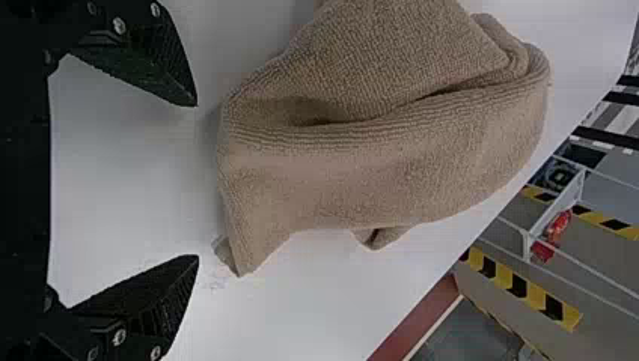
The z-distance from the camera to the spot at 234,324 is 0.290 metres.
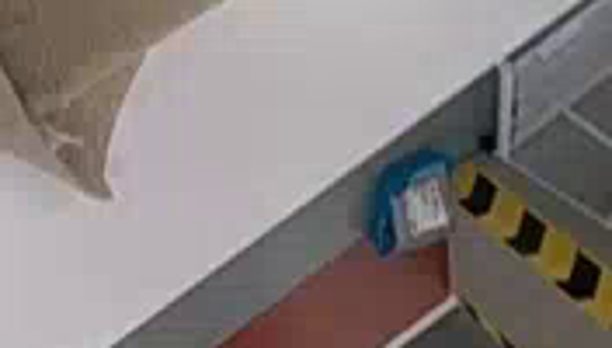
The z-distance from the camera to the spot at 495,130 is 2.490 metres.
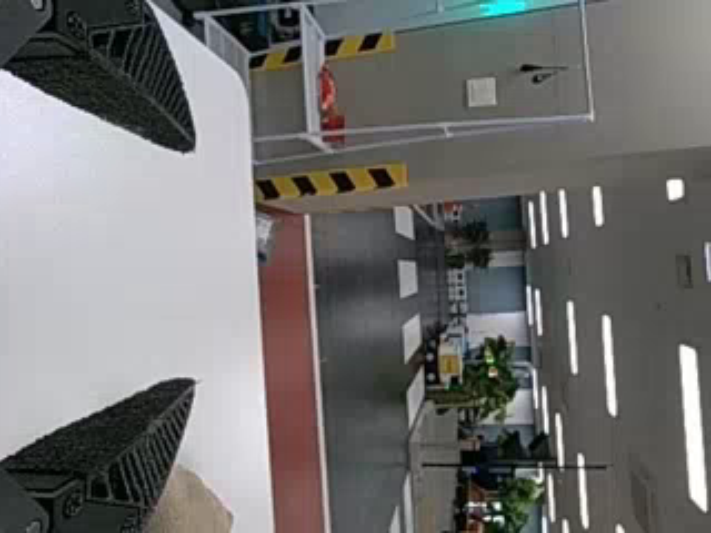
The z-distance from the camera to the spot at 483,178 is 2.283 metres.
